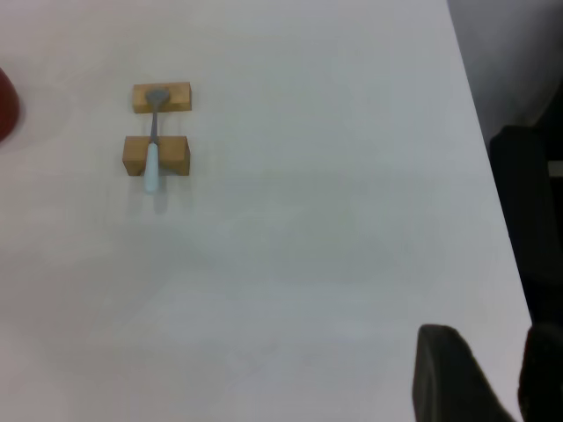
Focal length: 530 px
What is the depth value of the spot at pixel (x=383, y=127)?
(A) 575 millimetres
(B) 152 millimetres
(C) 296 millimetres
(A) 575 millimetres
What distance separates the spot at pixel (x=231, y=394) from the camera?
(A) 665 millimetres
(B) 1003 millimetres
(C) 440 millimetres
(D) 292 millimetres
(C) 440 millimetres
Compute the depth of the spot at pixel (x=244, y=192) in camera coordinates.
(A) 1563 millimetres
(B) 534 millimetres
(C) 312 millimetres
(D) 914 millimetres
(B) 534 millimetres
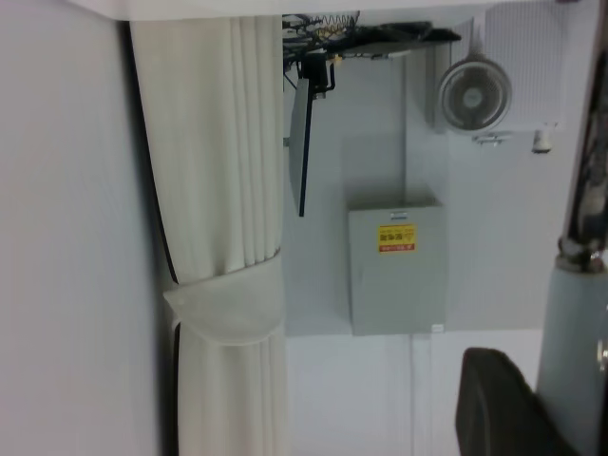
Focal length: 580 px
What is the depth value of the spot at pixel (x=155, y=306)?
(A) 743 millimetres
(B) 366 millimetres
(A) 743 millimetres
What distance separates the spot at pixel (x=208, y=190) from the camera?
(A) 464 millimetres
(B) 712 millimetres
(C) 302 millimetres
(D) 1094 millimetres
(B) 712 millimetres
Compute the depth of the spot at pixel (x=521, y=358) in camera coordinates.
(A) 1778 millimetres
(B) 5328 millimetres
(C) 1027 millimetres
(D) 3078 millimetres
(D) 3078 millimetres
